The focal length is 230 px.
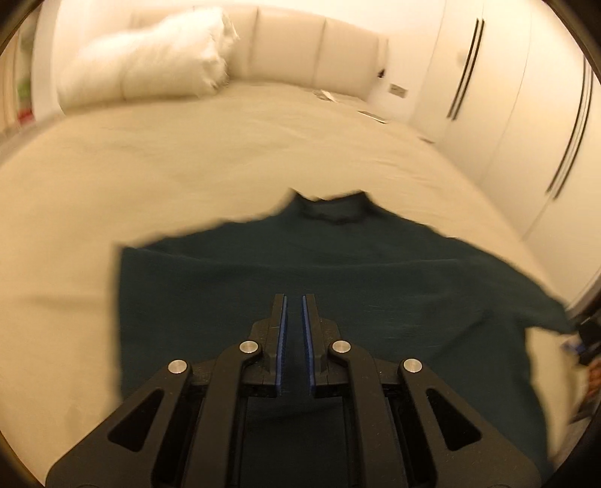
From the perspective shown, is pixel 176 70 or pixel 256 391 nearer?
pixel 256 391

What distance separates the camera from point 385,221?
0.263 m

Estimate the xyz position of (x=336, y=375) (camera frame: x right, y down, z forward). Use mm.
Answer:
(14, 44, 68)

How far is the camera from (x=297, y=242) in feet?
0.735

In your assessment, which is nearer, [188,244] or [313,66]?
[188,244]

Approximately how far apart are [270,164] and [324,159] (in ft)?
0.361

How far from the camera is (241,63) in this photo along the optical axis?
1158mm

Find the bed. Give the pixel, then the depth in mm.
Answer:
(187, 158), 343 mm

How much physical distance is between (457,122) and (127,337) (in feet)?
6.861

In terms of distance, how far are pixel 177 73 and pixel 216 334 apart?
0.954m

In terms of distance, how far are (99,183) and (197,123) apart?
12.41 inches

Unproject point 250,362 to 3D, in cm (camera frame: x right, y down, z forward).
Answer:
(-1.5, 4.1, 7.2)

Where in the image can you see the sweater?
(338, 293)

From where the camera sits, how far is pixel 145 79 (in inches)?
23.90

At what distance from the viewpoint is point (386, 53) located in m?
1.294

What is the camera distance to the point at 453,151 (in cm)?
141.6

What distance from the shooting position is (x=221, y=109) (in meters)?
0.624

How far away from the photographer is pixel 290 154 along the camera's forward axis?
401mm

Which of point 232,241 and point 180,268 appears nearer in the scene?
point 180,268
